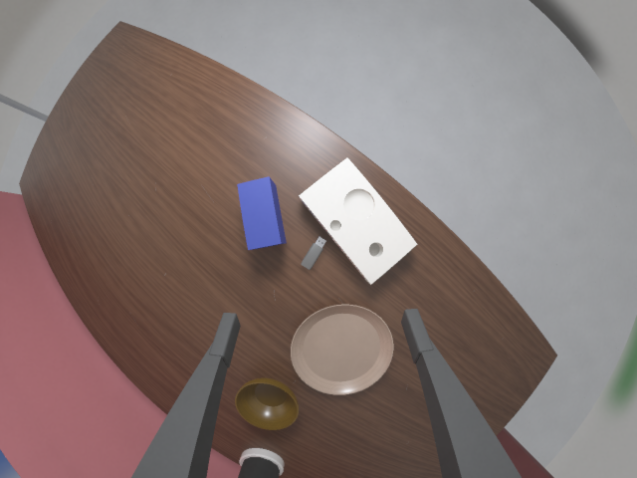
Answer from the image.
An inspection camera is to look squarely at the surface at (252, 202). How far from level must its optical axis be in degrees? Roughly 90°.
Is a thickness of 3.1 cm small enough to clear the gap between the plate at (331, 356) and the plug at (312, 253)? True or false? True.
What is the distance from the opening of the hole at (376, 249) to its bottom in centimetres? Roughly 2.0 cm.
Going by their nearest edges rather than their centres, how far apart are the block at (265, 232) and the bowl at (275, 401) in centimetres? Roughly 19.4 cm.
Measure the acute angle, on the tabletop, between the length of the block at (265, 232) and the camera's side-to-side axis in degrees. Roughly 79°.
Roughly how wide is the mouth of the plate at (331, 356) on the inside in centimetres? Roughly 15.2 cm.
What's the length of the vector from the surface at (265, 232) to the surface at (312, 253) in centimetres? Roughly 7.7 cm.
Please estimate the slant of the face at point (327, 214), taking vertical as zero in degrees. Roughly 89°.
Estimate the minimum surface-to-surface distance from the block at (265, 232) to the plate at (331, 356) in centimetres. Roughly 10.6 cm.
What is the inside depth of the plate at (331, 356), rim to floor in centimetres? Roughly 1.4 cm.
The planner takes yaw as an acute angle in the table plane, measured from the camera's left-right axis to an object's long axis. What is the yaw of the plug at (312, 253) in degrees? Roughly 59°.
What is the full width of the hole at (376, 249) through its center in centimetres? Roughly 2.0 cm.
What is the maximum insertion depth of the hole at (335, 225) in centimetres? Roughly 0.9 cm.
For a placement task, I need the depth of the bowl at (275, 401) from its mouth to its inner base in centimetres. Roughly 3.8 cm.
